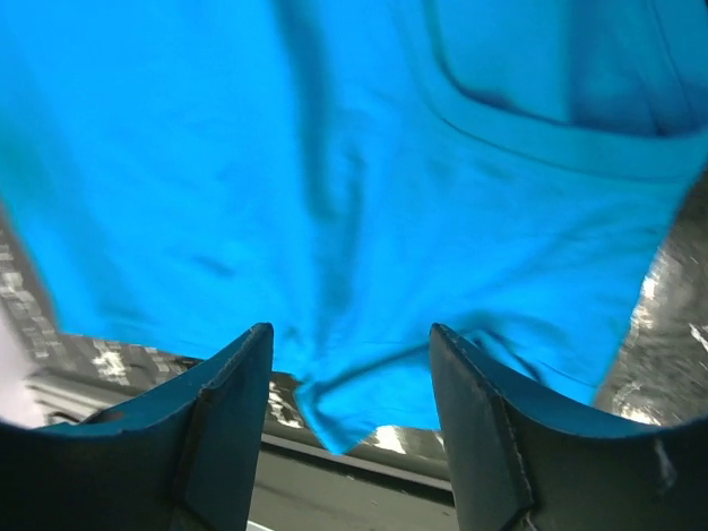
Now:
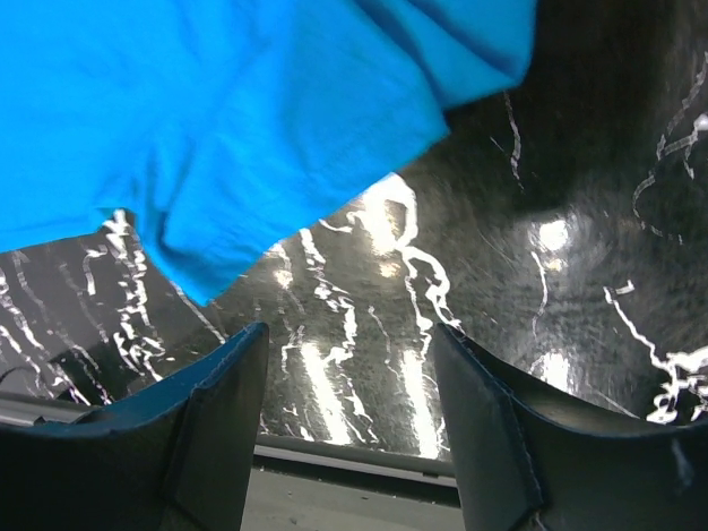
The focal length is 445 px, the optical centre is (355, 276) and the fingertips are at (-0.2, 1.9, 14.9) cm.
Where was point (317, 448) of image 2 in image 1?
[403, 462]
